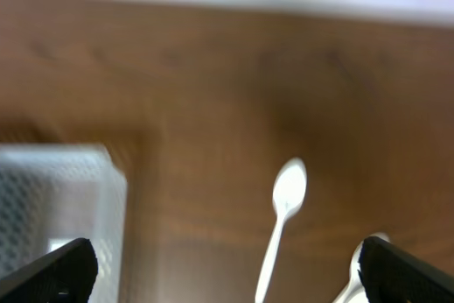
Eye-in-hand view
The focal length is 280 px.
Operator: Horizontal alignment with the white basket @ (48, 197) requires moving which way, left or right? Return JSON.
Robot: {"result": "left"}
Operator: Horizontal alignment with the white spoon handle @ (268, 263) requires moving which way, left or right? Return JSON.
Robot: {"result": "right"}
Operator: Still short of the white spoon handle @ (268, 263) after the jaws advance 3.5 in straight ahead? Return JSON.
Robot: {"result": true}
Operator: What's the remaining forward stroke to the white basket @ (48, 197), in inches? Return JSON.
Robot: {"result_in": 8.7}
